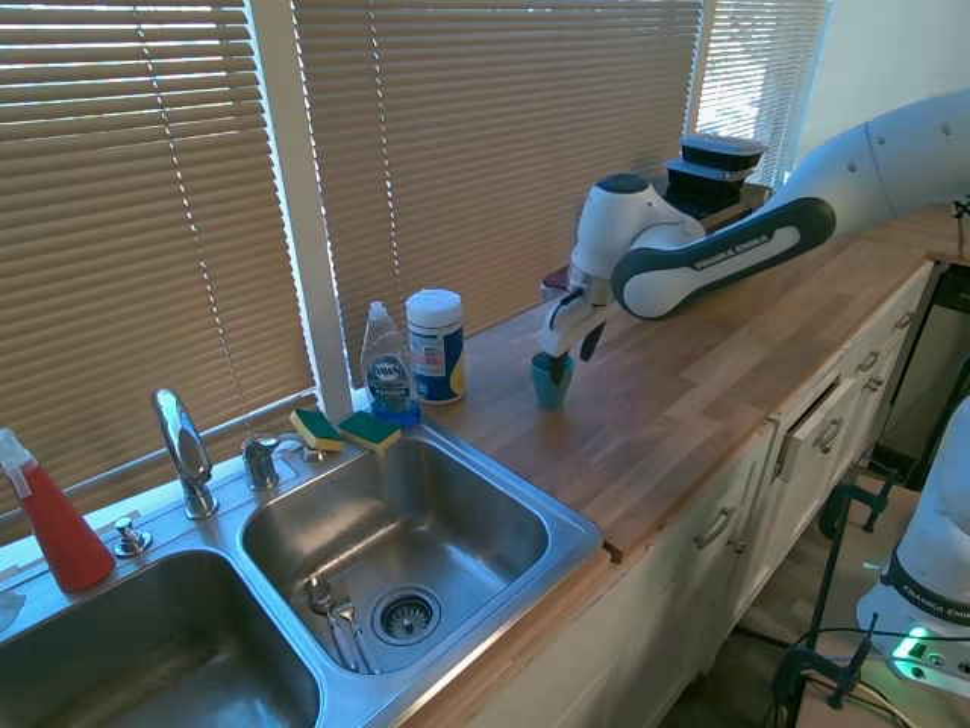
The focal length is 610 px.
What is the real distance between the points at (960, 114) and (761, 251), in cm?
20.9
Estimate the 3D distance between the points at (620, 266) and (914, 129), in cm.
32.2
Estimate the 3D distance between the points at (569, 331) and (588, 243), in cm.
13.6
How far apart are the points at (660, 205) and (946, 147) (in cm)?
30.3
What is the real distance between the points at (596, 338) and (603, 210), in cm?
28.3
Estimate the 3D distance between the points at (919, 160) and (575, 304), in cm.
43.3
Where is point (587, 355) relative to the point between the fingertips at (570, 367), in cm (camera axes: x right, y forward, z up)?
3.1, 1.6, 2.1
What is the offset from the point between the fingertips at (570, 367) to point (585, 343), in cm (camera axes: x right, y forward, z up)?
2.7, 0.5, 4.2
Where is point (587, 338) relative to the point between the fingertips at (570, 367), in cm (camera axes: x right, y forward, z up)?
2.8, -0.3, 4.9
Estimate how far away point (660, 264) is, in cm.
73.4
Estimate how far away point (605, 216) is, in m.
0.81
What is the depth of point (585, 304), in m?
0.91
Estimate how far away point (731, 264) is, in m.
0.70
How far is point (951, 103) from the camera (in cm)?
59.6
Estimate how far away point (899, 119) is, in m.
0.62
